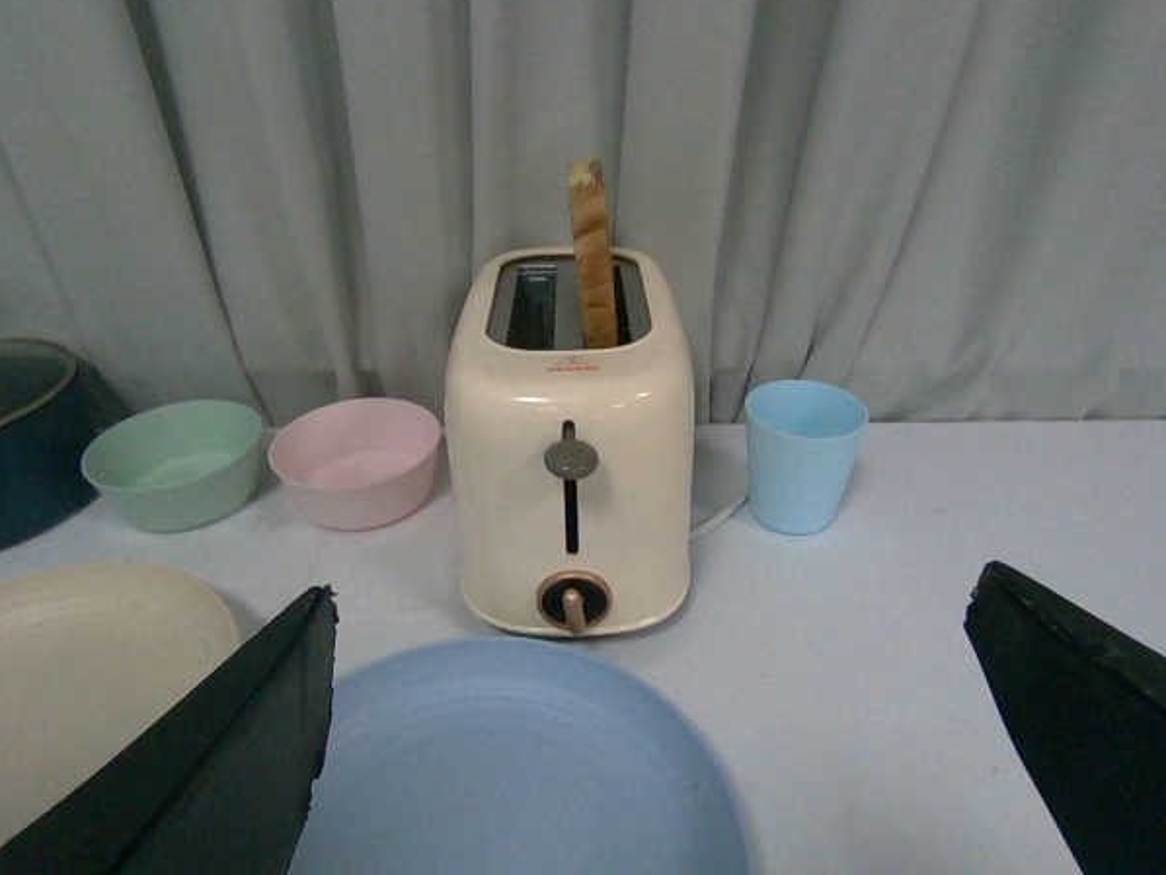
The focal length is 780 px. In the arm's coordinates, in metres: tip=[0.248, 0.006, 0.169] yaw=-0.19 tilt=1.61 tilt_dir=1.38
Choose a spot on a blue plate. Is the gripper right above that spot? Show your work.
Blue plate: at (486, 757)
Spot straight below the gripper: below the image
Offset right in the image ≈ -0.050 m
Offset up in the image ≈ 0.169 m
Image right, in the arm's axes = (cos(yaw), sin(yaw)) = (cos(-0.19), sin(-0.19)) = (0.982, -0.189)
Image up, in the arm's axes = (-sin(yaw), cos(yaw)) = (0.189, 0.982)
Move = offset right × image right + offset up × image up = -0.050 × (0.982, -0.189) + 0.169 × (0.189, 0.982) = (-0.017, 0.175) m
Target = tip + move = (0.248, 0.006) + (-0.017, 0.175) = (0.231, 0.181) m
Distance to move = √((-0.017)² + 0.175²) = 0.176 m
Lined up (within 0.02 m)? 0.176 ≥ 0.02, so no
